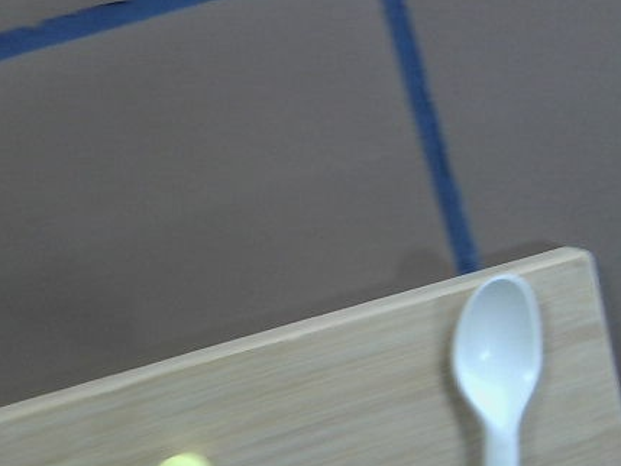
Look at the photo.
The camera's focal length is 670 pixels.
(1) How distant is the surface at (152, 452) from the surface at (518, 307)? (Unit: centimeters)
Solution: Around 14.4cm, point to point.
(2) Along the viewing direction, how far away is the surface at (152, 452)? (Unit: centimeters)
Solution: The depth is 24.4cm.
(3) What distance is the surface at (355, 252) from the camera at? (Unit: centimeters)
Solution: About 26.8cm from the camera.
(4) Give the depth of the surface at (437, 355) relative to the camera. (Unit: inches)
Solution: It's about 10.1in away.
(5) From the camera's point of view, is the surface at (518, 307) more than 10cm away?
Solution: yes
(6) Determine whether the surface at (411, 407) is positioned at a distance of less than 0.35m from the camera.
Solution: yes
